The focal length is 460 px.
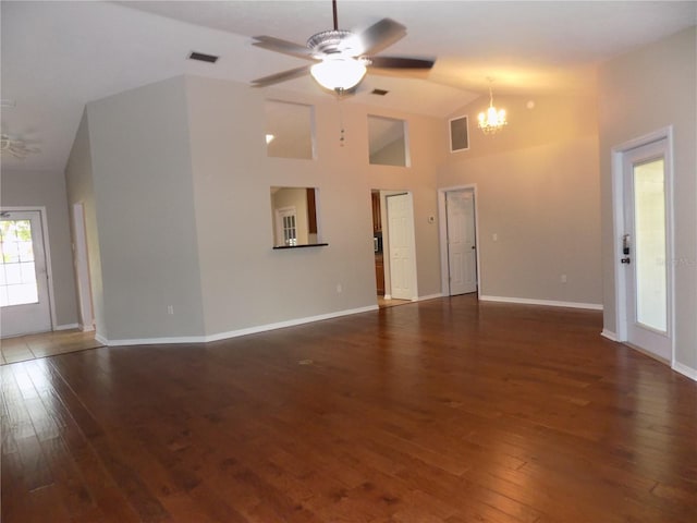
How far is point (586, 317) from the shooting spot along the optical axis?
6055mm

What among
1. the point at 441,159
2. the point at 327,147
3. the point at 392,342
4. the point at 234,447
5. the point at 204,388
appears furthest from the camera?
the point at 441,159

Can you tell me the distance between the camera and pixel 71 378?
4.55 m

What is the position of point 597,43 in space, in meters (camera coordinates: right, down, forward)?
(2.17, -1.90, 4.00)

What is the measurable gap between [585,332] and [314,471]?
3.99 meters

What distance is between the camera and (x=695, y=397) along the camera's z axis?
3.17m

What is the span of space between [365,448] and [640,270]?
3358 millimetres

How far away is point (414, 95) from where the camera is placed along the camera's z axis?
7.32m

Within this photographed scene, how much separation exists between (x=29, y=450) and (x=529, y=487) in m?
2.99

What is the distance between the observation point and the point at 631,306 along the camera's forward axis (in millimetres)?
4574

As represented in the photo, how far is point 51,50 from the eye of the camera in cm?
462

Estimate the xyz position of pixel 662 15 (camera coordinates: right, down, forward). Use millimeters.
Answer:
(2255, -1762, 3295)

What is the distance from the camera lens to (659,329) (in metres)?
4.10

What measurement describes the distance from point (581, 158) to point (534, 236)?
135 cm

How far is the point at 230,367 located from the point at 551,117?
19.1 feet

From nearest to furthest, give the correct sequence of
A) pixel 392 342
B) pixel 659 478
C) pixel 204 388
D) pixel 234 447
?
pixel 659 478
pixel 234 447
pixel 204 388
pixel 392 342

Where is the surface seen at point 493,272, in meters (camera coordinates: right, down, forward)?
(2.49, 0.20, 7.86)

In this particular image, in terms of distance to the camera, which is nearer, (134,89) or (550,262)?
(134,89)

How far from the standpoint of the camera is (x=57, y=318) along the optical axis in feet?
25.2

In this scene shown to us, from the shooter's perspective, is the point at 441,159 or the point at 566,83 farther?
the point at 441,159

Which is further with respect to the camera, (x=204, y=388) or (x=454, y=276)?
(x=454, y=276)

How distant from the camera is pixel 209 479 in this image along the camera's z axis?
2434mm

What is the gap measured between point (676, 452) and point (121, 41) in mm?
5654
